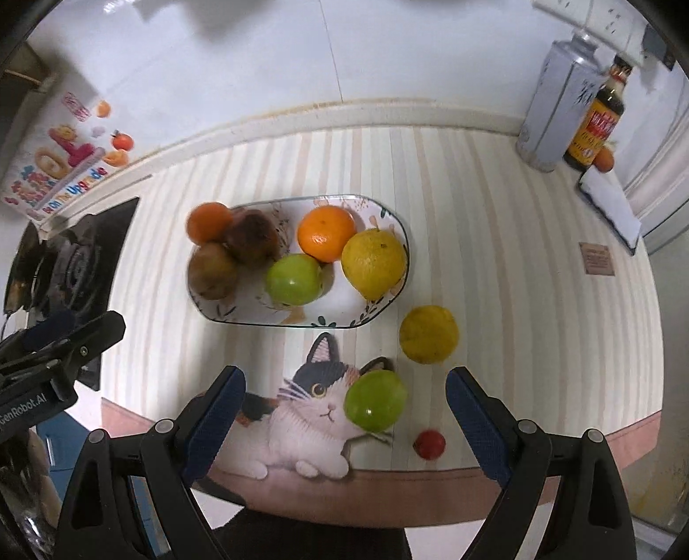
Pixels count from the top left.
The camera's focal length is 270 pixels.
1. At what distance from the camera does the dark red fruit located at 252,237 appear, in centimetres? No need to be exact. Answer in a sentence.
In this image, the depth of the dark red fruit located at 252,237 is roughly 28 centimetres.
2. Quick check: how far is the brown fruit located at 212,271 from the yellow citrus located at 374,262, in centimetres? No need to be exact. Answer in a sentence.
The straight-line distance between the brown fruit located at 212,271 and the yellow citrus located at 374,262 is 17 centimetres.
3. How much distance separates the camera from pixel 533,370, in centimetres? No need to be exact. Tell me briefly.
Along the camera's viewing axis, pixel 533,370 is 24 centimetres out.
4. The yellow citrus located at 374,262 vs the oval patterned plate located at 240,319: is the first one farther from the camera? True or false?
false
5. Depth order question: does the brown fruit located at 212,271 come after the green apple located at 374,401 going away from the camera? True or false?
true
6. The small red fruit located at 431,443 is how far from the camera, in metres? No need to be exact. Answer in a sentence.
From the viewpoint of this photo, the small red fruit located at 431,443 is 0.22 metres away.
